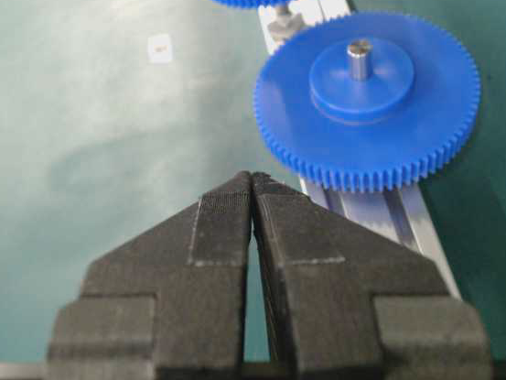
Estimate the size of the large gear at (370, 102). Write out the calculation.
Real span ≈ 12.8 cm
Opposite edges: (254, 102), (479, 102)
Span in the image = 479 - 254 = 225 px
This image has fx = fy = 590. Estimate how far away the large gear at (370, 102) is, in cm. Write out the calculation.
Distance = focal length * real span / span in the image = 590 * 12.8 / 225 = 33.6 cm
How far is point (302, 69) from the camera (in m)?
0.370
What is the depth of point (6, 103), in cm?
51.1
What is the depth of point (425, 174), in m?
0.316
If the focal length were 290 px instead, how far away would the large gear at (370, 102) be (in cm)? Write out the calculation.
Distance = focal length * real span / span in the image = 290 * 12.8 / 225 = 16.5 cm
